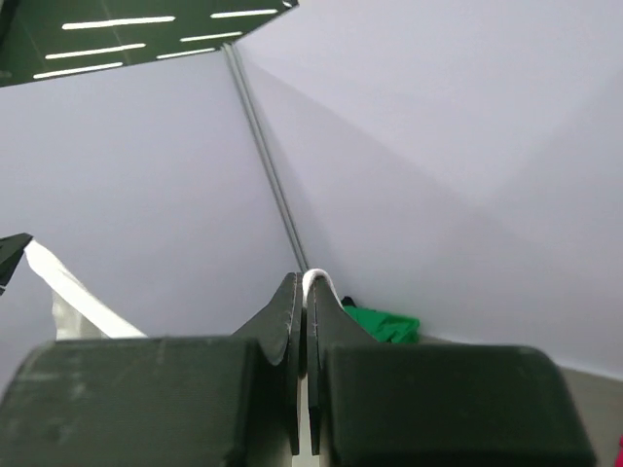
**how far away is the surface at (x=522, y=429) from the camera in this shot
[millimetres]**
Maybe 30 millimetres.

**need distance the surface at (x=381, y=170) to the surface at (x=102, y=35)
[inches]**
I'd say 72.2 inches.

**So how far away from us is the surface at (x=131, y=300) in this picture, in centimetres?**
Close to 95.6 centimetres.

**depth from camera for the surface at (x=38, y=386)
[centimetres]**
Close to 3.2 centimetres.

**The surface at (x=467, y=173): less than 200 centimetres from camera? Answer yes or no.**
yes

